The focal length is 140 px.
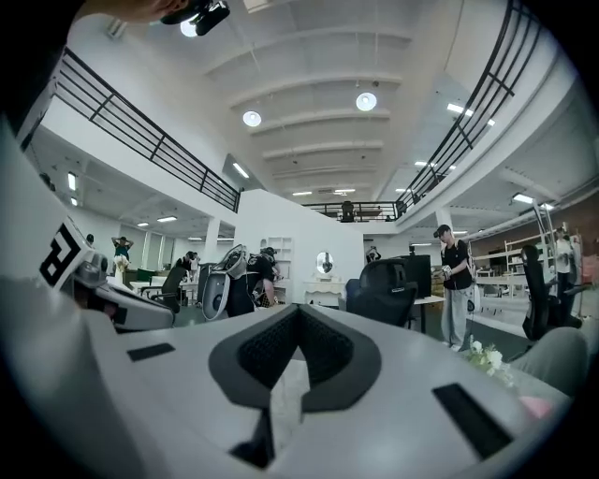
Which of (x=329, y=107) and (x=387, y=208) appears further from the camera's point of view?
(x=387, y=208)

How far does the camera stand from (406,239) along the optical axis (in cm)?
472.4

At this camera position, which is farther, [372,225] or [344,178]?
[344,178]

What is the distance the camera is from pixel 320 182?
6963 mm

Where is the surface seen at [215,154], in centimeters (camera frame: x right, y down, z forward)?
(-253.7, -246.0, 357.3)

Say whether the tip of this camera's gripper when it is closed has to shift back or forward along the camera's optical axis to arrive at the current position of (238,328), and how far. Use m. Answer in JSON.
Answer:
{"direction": "back", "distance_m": 0.040}

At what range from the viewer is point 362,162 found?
17.895ft

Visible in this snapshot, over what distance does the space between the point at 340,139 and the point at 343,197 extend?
10.343ft

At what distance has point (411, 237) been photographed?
4.706 meters

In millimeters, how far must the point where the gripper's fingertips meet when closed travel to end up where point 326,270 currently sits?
3583

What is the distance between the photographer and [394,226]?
4.554 metres

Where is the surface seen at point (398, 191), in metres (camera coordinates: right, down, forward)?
(4.633, -2.073, 5.638)

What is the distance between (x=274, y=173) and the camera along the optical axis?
6.531 m

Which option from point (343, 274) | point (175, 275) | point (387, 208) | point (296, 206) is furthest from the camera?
point (387, 208)

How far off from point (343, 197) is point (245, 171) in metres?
5.047

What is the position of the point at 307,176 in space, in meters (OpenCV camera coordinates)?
(0.406, -2.909, 6.591)

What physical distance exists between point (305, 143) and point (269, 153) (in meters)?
1.598

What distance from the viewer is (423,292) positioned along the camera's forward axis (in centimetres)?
117.3

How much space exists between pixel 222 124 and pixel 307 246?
468.8 cm

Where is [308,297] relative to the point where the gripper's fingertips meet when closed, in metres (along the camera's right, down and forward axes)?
(0.230, 1.459, 3.128)

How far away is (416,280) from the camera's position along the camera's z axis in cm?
122.6

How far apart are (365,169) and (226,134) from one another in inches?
228.96

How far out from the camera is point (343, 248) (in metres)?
3.591

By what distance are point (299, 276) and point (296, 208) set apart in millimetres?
1922

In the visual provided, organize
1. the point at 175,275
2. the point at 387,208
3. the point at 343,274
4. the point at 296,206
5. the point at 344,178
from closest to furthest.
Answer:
1. the point at 175,275
2. the point at 343,274
3. the point at 296,206
4. the point at 387,208
5. the point at 344,178

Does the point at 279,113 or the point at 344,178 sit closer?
the point at 279,113

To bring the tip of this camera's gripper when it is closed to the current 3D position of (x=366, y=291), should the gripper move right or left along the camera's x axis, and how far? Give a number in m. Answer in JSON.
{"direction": "right", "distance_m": 0.337}
